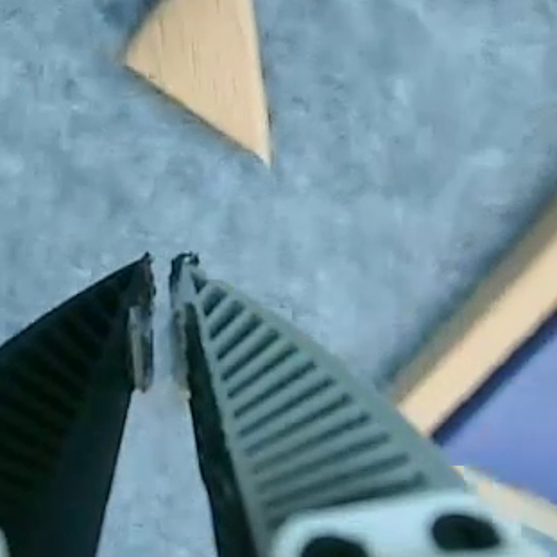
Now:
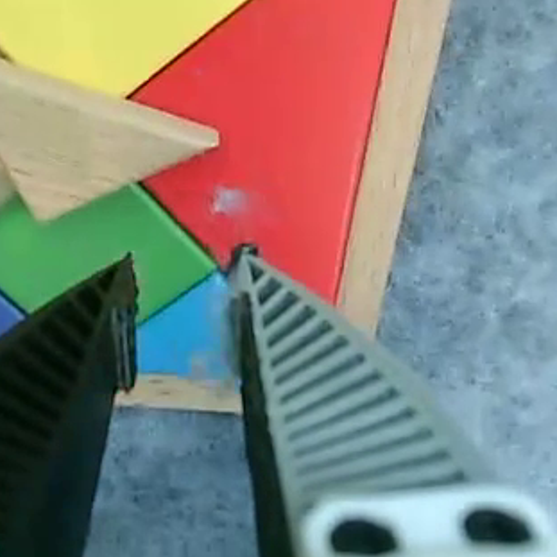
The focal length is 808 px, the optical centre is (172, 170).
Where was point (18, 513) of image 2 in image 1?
on the gripper
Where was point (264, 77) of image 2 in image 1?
out of view
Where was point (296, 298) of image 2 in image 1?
on the gripper
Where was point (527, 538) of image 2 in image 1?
on the gripper
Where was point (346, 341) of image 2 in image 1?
on the gripper
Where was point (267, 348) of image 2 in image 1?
on the gripper
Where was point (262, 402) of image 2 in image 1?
on the gripper
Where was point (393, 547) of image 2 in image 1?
on the gripper
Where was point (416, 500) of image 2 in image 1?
on the gripper
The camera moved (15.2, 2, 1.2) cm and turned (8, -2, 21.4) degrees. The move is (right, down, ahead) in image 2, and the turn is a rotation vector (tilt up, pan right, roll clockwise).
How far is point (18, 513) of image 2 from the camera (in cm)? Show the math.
Same point in image 1: it moves with the camera, so can't triangulate
Depth: about 8.2 cm
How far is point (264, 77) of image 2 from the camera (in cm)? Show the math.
Same point in image 1: out of view, so can't triangulate
Depth: about 14.4 cm
